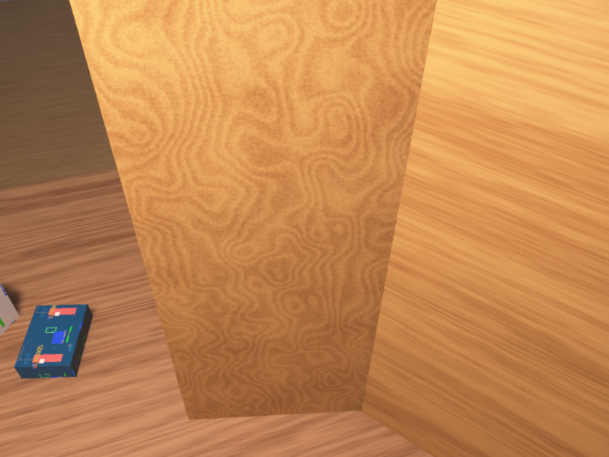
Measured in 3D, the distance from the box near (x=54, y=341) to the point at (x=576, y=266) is 0.62 meters.
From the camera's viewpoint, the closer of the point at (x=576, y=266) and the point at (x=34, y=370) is the point at (x=576, y=266).
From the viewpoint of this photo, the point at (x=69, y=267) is 0.84 meters away.
